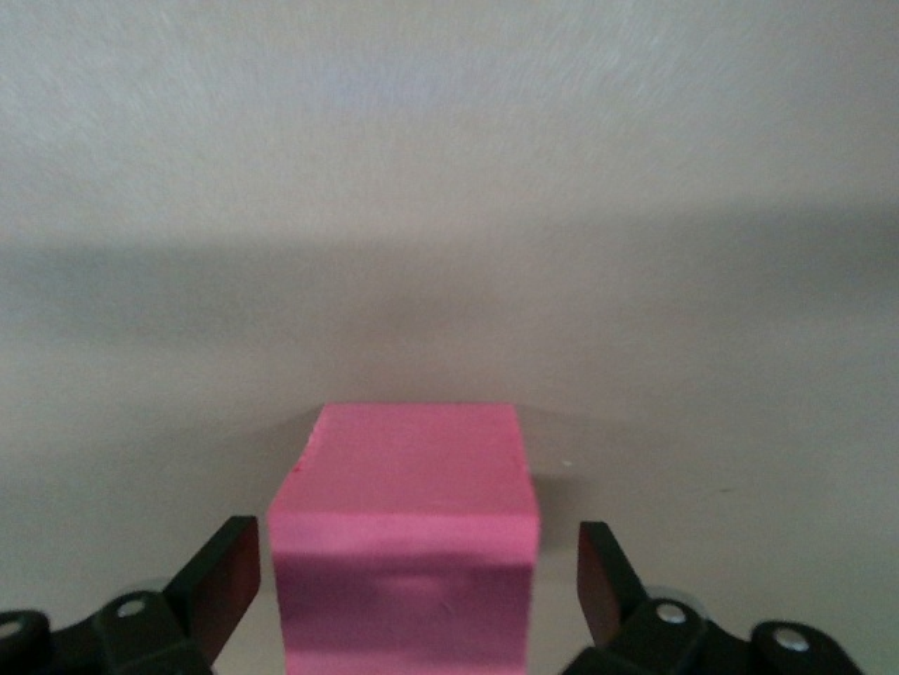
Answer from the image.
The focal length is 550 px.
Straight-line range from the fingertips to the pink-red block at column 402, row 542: 5 cm.
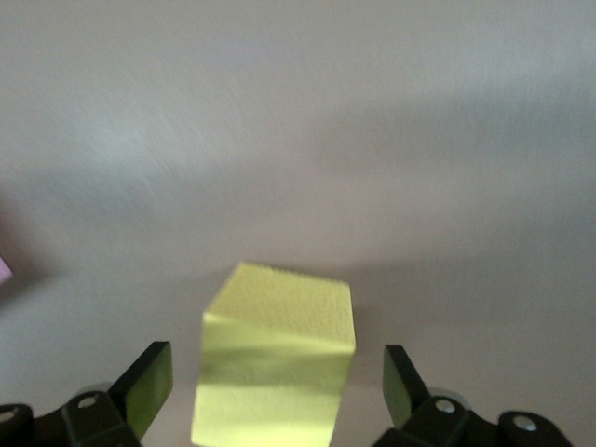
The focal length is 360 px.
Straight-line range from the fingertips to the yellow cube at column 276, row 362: 3 cm.
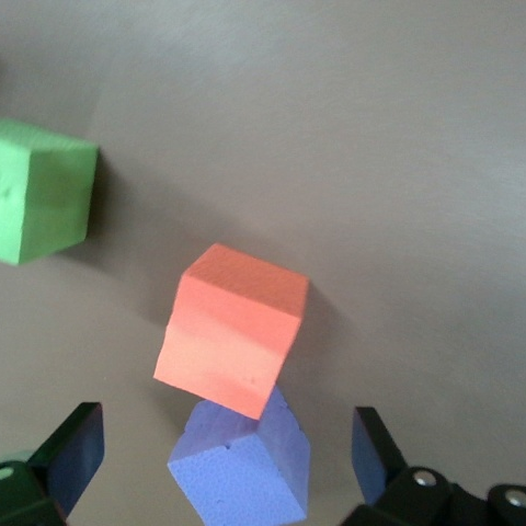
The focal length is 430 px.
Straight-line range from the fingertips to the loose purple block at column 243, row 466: 8 cm.
